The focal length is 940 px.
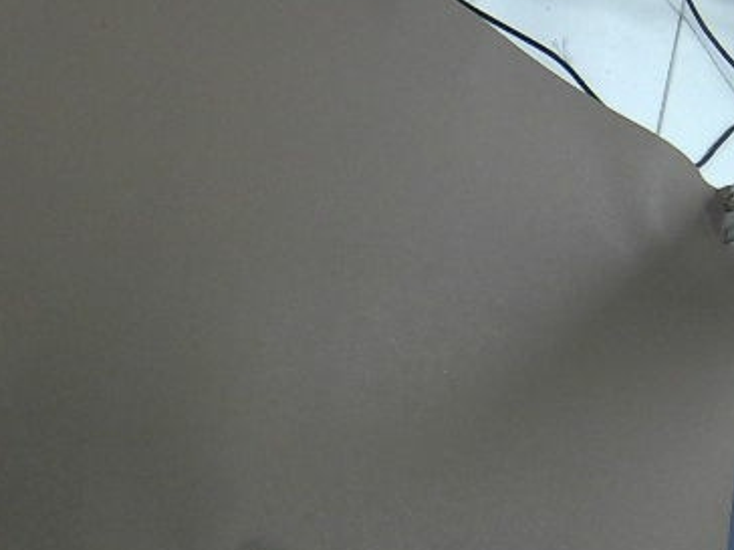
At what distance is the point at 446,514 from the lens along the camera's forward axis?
10.89 inches

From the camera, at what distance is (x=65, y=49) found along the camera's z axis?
28.1 centimetres

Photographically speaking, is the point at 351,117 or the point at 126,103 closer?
the point at 126,103

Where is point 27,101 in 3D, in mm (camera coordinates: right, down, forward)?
(-97, -49, 267)

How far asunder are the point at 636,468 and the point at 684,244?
109mm

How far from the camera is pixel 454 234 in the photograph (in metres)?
0.329

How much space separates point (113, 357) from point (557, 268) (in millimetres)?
172

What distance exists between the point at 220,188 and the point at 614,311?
0.510 ft

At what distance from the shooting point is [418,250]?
1.040ft

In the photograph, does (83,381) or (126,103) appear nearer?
(83,381)

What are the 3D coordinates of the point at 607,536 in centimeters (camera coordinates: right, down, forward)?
(7.8, 8.5, 30.4)

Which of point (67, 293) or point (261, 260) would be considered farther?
point (261, 260)

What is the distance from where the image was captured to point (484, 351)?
1.025 feet

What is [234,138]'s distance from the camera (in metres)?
0.299

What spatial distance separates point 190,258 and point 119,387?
4.7cm

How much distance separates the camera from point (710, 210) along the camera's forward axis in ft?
1.334

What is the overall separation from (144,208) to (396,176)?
9.4 cm

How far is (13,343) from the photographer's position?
23.4 cm

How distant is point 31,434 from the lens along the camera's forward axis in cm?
22.6

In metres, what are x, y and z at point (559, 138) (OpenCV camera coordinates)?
(0.076, -0.054, 0.381)

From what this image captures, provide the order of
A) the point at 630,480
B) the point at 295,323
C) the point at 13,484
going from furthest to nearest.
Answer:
the point at 630,480
the point at 295,323
the point at 13,484

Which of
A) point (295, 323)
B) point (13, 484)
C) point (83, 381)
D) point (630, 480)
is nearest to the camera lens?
point (13, 484)

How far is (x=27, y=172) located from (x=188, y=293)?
5.5 centimetres
